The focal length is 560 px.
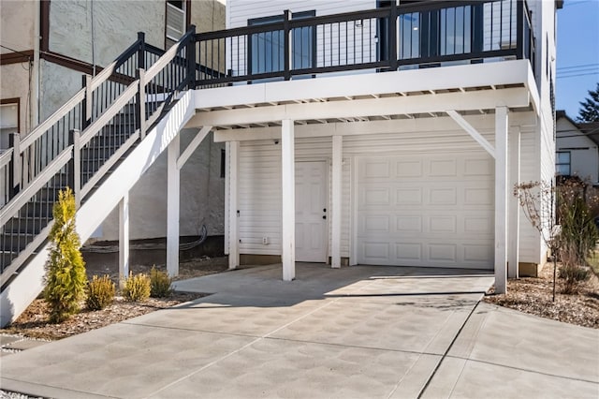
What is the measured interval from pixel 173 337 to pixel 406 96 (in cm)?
535

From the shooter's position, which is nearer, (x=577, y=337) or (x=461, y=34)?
(x=577, y=337)

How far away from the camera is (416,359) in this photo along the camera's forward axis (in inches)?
193

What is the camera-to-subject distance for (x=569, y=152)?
105 feet

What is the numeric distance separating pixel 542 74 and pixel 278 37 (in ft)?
17.1

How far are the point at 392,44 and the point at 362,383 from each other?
5.89 meters

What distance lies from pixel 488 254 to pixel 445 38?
13.9 ft

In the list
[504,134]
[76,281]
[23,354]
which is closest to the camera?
[23,354]

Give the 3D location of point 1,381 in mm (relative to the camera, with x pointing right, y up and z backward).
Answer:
(-2350, -1435, -4383)

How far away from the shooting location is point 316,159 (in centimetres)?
1223

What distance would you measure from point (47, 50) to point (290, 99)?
4.73 meters

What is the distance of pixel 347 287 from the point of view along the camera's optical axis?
28.9 feet

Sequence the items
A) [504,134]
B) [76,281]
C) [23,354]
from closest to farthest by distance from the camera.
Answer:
1. [23,354]
2. [76,281]
3. [504,134]

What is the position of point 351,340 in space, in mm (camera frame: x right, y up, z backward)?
(518, -1404, -5543)

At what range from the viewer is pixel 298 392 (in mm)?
4109

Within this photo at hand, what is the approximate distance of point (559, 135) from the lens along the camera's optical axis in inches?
1246

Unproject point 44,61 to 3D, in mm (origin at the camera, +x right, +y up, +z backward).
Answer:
(-4666, 2526, -10172)

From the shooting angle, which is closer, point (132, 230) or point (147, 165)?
point (147, 165)

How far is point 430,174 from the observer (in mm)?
11250

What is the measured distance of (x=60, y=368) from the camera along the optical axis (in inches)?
183

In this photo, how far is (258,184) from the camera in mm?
12516

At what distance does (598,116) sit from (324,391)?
50482 millimetres

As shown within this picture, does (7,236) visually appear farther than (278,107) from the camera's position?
No
